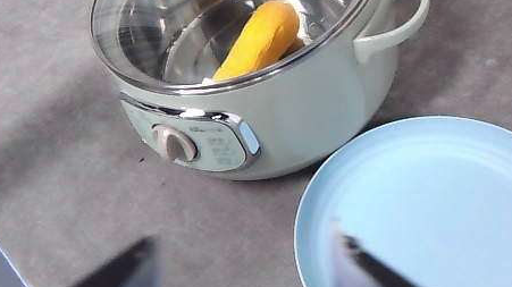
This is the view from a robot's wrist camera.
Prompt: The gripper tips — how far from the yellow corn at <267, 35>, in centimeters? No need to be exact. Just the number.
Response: 32

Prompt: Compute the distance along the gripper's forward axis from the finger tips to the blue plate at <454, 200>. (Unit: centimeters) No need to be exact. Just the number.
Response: 23

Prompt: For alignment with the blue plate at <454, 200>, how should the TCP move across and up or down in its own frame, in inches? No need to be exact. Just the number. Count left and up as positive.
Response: [-6, -4]

